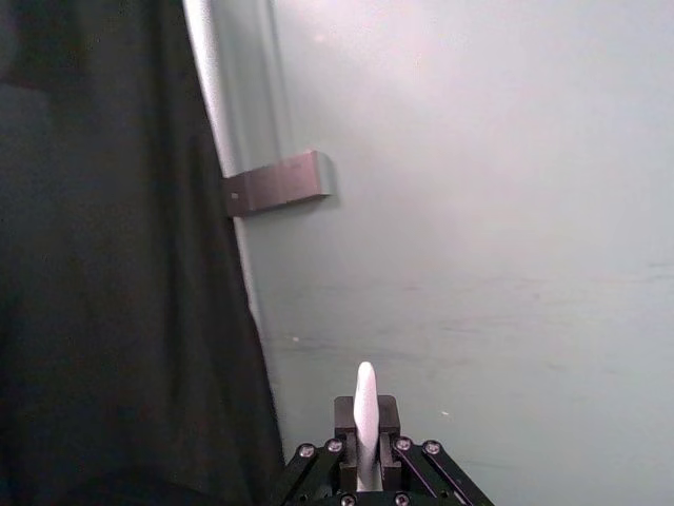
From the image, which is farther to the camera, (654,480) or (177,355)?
(177,355)

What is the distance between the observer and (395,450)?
0.135m

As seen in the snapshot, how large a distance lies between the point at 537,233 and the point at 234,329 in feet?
2.120

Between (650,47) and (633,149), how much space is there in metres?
0.129

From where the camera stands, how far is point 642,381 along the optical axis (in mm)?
592

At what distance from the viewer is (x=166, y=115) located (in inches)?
34.45

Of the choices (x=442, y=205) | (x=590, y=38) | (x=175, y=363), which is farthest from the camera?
(x=175, y=363)

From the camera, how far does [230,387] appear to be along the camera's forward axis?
0.935 metres

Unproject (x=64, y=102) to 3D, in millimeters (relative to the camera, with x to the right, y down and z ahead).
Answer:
(-504, -280, 762)

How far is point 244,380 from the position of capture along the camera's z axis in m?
0.933

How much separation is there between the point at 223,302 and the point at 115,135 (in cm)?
40.5

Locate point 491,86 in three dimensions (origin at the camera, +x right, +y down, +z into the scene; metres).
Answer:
(0.243, -0.261, 0.646)

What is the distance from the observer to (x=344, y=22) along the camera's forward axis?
0.756m

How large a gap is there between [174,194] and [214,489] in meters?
0.659

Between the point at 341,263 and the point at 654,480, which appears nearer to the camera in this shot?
the point at 654,480

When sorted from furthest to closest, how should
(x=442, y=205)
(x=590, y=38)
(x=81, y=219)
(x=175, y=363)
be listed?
1. (x=175, y=363)
2. (x=81, y=219)
3. (x=442, y=205)
4. (x=590, y=38)

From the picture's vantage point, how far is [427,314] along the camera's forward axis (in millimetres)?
752

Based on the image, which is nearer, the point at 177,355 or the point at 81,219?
the point at 81,219

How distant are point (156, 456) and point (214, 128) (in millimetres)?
718

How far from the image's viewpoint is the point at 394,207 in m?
0.758

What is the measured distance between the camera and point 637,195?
0.569 meters

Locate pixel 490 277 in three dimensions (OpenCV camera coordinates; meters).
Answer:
(0.255, 0.040, 0.686)

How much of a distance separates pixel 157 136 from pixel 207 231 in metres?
0.222
